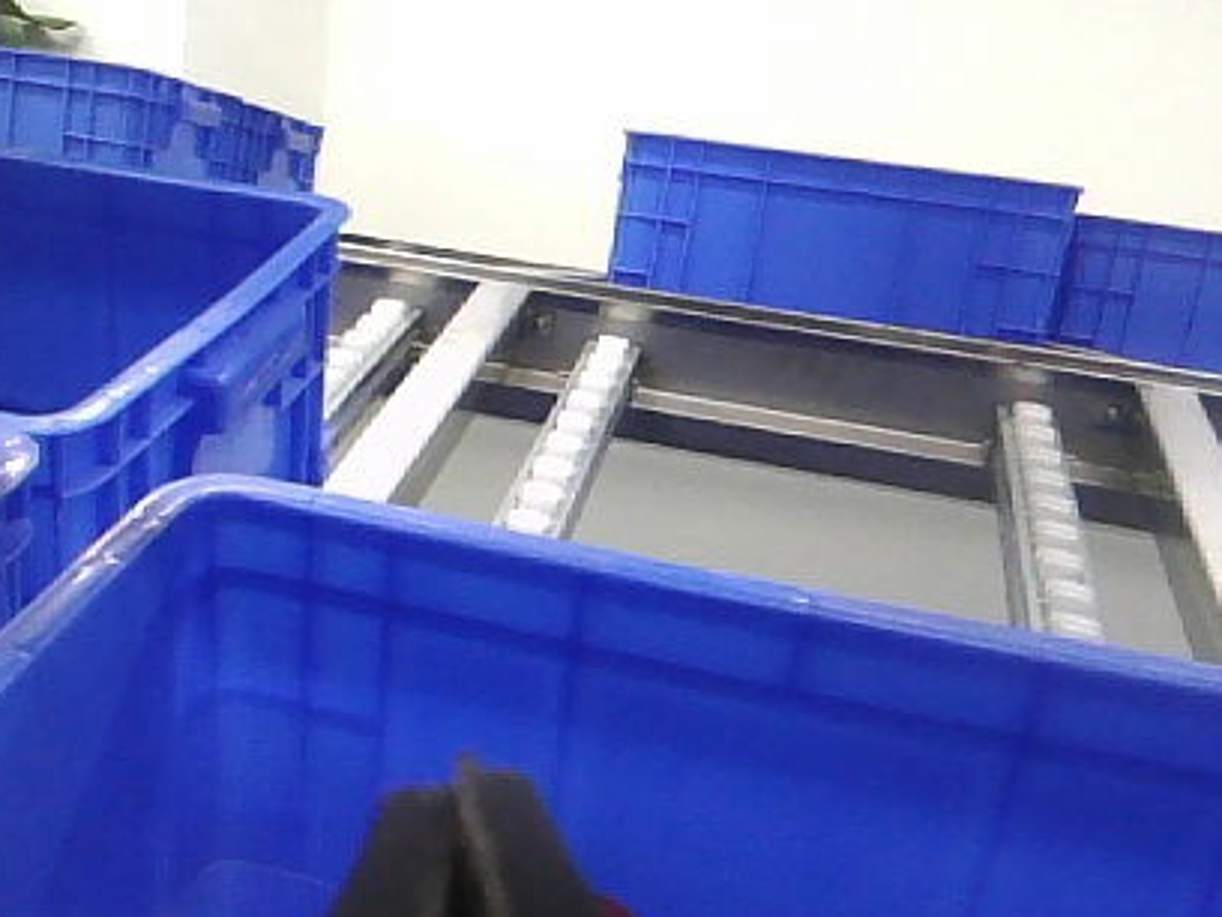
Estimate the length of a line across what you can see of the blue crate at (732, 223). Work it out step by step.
True size ~ 41.8 cm
Edge pixels: (620, 211), (1060, 266)
Size in pixels = sqrt((1060 - 620)**2 + (266 - 211)**2) = 443 px
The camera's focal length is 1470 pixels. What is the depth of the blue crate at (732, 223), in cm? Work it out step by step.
Distance = focal length * true size / size in pixels = 1470 * 41.8 / 443 = 138.7 cm
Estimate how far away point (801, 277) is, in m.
1.458
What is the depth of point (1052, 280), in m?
1.406
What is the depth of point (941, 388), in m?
1.089
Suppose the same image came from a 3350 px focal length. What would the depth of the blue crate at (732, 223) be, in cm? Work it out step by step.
Distance = focal length * true size / size in pixels = 3350 * 41.8 / 443 = 316.1 cm
